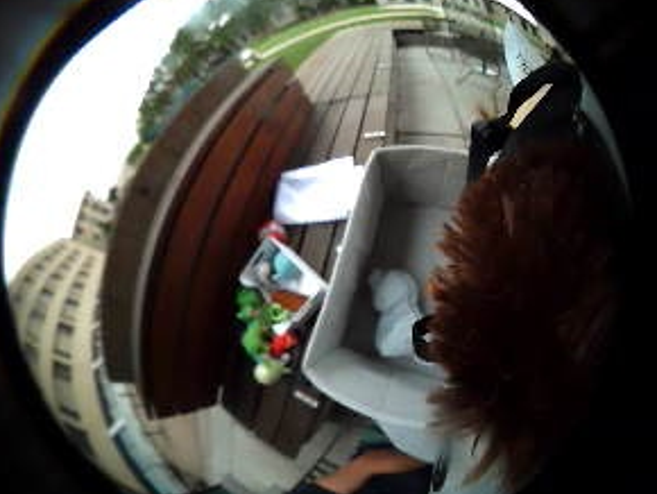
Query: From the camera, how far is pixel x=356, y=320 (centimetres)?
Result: 33.9
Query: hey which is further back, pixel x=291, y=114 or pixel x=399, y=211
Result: pixel x=291, y=114
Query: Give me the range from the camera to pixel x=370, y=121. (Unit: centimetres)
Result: 93.1
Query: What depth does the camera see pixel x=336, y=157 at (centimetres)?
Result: 92.6
